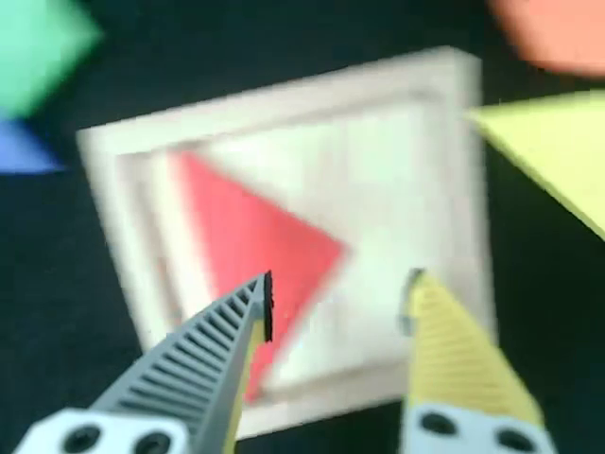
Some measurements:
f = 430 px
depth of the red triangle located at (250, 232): 14.8 centimetres
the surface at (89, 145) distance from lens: 14.0 centimetres
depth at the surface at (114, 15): 13.3 centimetres
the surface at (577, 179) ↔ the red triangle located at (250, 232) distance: 11.3 centimetres
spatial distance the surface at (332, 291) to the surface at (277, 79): 7.5 centimetres
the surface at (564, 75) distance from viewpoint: 14.6 centimetres
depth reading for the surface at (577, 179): 14.7 centimetres
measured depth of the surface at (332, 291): 15.4 centimetres
